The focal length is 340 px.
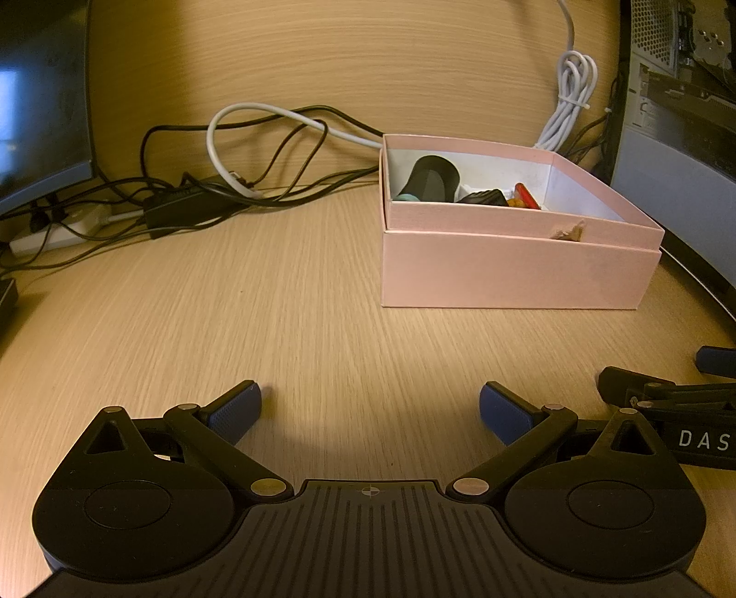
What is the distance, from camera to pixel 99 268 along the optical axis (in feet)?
0.84

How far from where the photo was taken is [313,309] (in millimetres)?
211

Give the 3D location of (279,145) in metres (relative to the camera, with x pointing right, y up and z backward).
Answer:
(-0.103, 0.177, -0.355)

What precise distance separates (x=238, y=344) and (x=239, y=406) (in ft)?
0.25

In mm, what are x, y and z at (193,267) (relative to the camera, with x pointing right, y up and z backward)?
(-143, 28, -253)

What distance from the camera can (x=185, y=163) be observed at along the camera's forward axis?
0.35 meters

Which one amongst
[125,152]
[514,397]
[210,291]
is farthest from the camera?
[125,152]

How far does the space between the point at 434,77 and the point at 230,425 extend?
387 mm

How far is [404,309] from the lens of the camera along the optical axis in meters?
0.21

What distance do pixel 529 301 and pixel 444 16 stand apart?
0.33 m

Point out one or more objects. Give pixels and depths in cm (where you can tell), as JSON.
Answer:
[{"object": "red stick", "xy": [524, 195], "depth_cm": 29.1}, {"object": "open pink box", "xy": [515, 271], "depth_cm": 18.9}, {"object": "power strip", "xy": [55, 232]}]

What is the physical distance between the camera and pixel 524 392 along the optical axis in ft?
0.52

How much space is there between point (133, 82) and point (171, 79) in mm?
54

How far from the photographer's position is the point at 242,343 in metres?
0.19

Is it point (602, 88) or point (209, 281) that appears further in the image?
point (602, 88)

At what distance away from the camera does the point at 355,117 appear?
347 mm

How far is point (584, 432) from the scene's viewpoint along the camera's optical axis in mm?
78

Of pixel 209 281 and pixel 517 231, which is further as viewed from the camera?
pixel 209 281
